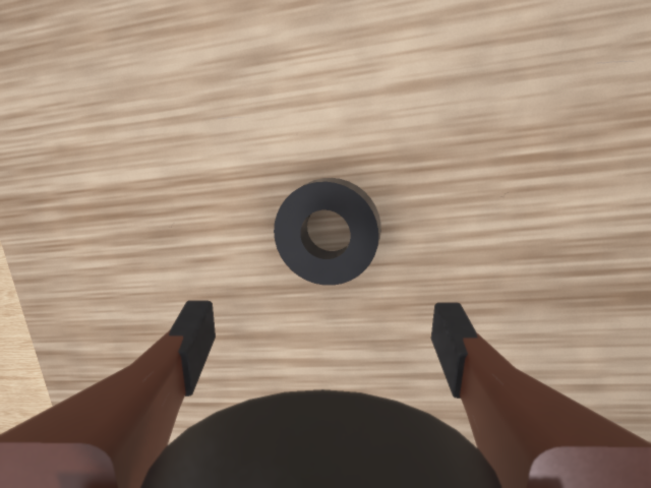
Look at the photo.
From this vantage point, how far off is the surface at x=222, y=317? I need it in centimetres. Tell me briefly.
The surface at x=222, y=317 sits about 33.8 centimetres away.
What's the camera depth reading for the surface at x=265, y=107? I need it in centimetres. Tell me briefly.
It's roughly 29.0 centimetres from the lens.
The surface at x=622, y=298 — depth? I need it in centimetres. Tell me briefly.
About 27.8 centimetres from the camera.
